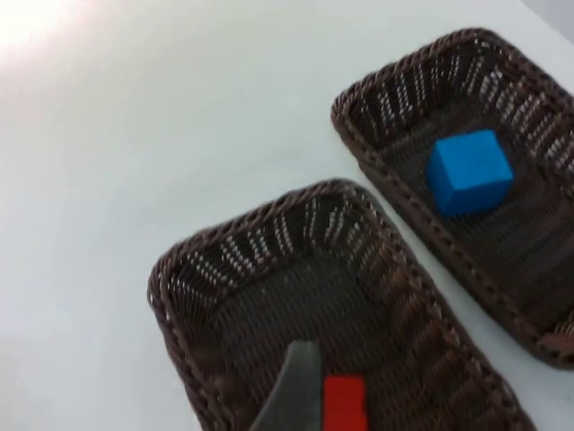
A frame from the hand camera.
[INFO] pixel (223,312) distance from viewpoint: 17.6 inches
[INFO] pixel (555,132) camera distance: 19.4 inches
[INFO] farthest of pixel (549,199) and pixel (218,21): pixel (218,21)
